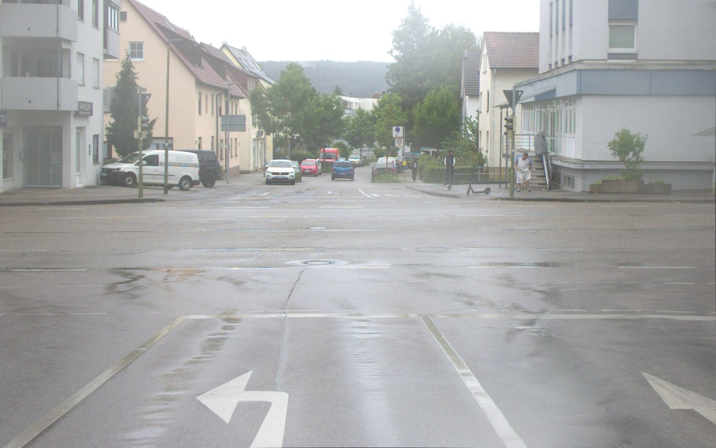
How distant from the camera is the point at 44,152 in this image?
52.4 metres

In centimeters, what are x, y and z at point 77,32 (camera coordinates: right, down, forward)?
(-1073, -717, 4934)

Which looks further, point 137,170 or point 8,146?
point 137,170

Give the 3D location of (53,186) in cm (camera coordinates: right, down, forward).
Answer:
(-1191, -131, 5045)

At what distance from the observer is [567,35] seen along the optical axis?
5710cm

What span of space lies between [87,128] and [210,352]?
42.5 meters

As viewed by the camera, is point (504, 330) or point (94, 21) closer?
point (504, 330)

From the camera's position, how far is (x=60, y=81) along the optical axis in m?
48.5

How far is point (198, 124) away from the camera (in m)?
78.5

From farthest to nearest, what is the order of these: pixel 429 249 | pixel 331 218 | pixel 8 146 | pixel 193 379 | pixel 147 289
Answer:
1. pixel 8 146
2. pixel 331 218
3. pixel 429 249
4. pixel 147 289
5. pixel 193 379

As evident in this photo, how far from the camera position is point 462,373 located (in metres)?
10.5

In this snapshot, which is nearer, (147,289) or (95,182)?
(147,289)

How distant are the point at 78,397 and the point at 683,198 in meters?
35.0

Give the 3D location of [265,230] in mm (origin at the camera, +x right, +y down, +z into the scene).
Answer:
(-2276, 272, 32301)

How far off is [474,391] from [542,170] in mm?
43030

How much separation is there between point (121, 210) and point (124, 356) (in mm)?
27256

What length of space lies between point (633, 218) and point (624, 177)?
1127cm

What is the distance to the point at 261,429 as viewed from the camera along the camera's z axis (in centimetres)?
811

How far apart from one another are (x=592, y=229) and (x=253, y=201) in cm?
1332

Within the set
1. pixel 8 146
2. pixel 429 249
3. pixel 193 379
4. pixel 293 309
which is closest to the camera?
pixel 193 379

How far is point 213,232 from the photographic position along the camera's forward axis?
31.6 m

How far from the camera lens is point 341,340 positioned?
1309 centimetres

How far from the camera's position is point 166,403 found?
361 inches
